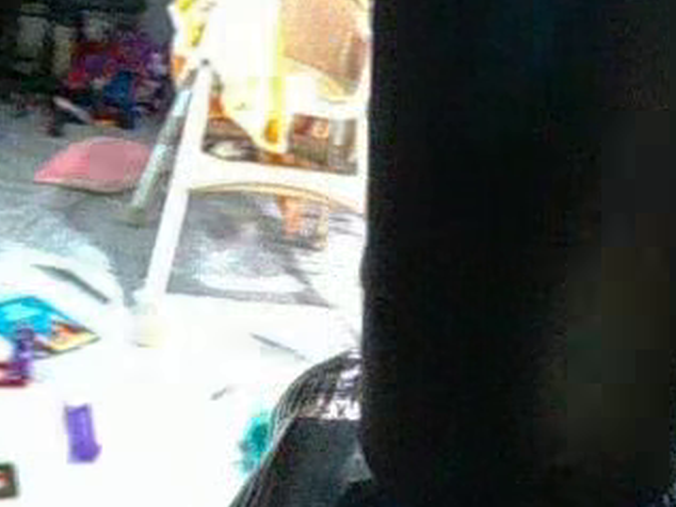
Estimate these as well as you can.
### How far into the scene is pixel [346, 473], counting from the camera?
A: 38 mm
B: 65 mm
B: 65 mm

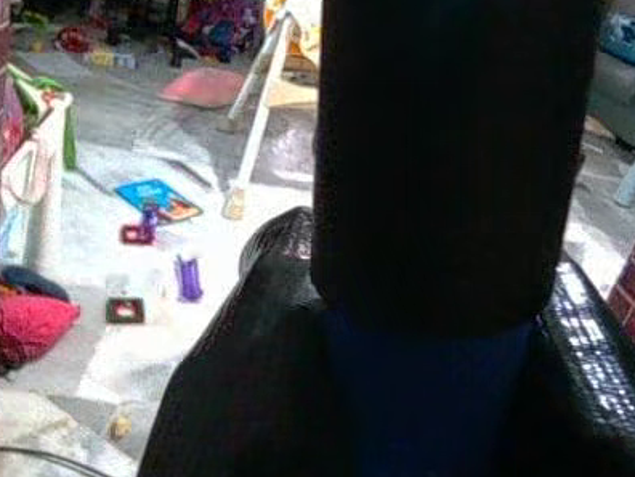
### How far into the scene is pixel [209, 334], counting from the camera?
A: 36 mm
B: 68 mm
B: 68 mm

